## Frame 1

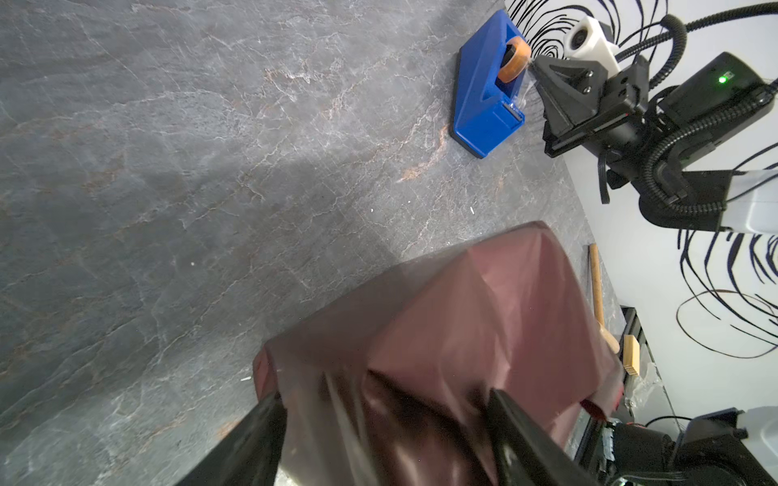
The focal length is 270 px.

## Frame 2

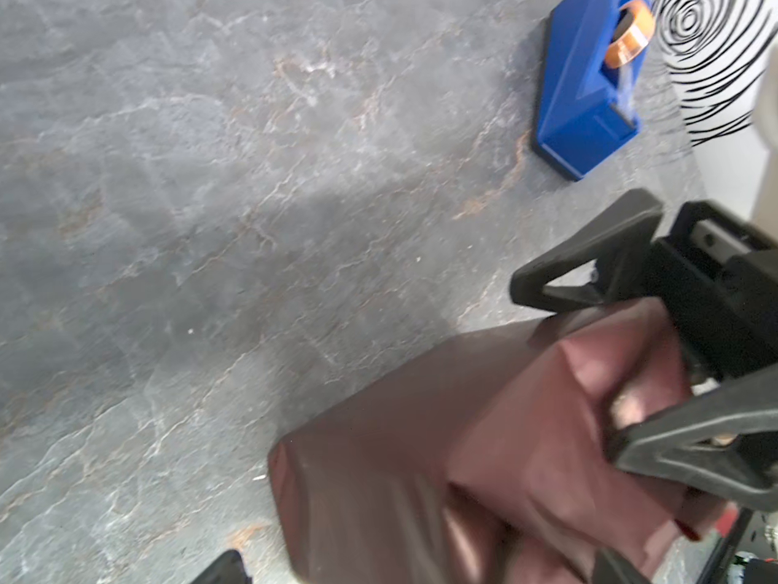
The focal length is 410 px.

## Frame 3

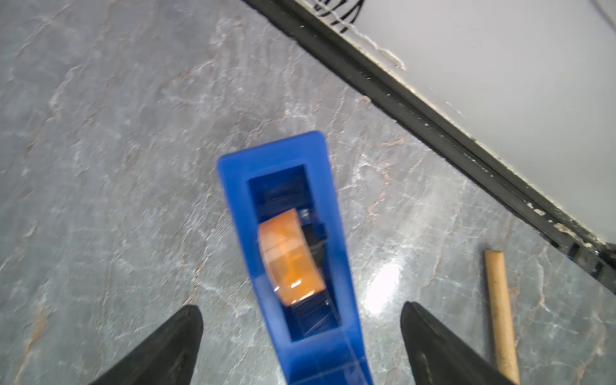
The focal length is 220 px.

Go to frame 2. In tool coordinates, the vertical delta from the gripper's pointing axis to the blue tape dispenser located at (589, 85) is 103 mm up.
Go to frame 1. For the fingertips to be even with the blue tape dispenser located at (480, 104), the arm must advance 278 mm.
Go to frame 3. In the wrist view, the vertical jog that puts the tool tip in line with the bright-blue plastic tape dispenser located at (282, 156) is 54 mm up.
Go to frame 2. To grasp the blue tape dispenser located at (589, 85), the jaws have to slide right.
